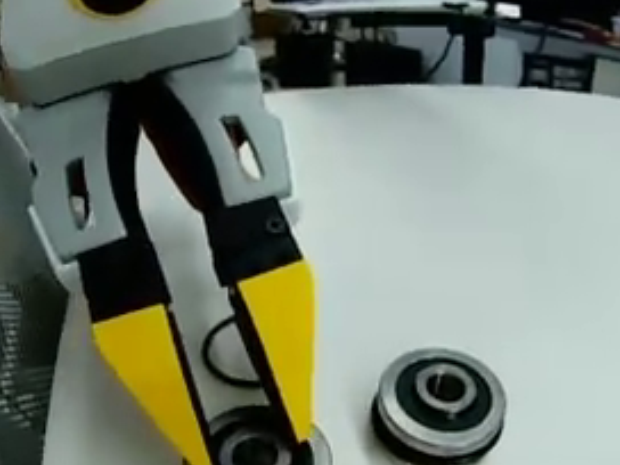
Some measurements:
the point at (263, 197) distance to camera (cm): 14.1
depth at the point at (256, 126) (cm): 14.9
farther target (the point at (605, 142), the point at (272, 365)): point at (605, 142)
